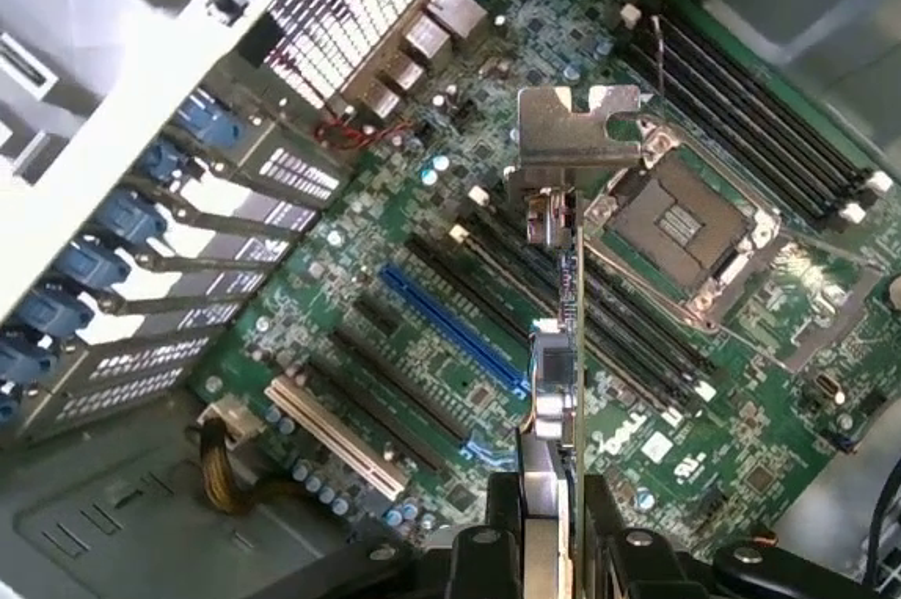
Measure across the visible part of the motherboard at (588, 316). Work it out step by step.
Physical size ~ 28.6 cm
Endpoints: (372, 147), (806, 486)
Size in the image = sqrt((806 - 372)**2 + (486 - 147)**2) = 551 px
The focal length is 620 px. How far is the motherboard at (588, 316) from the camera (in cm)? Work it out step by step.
Depth = focal length * physical size / size in the image = 620 * 28.6 / 551 = 32.2 cm
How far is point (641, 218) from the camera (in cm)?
31.3
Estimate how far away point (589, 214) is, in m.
0.31
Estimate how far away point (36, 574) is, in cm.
18.8
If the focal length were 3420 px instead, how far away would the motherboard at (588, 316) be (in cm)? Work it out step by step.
Depth = focal length * physical size / size in the image = 3420 * 28.6 / 551 = 177.5 cm
